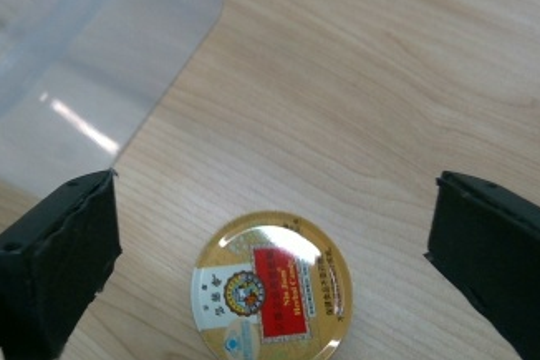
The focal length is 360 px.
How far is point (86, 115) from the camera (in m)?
0.209
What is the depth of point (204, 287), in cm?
15.4
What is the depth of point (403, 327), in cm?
16.9
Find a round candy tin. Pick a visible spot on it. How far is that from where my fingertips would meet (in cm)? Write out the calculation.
Where the fingertips would meet: pixel (269, 183), depth ≈ 11.2 cm
Round candy tin: pixel (272, 282), depth ≈ 15.5 cm
Forward = object depth − fingertip depth = 15.5 − 11.2 = 4.3 cm
Right of the fingertips ≈ 0.5 cm
Down from the fingertips ≈ 4.5 cm
Total distance = √(forward² + right² + down²) = √(4.3² + 0.5² + 4.5²) = 6.2 cm
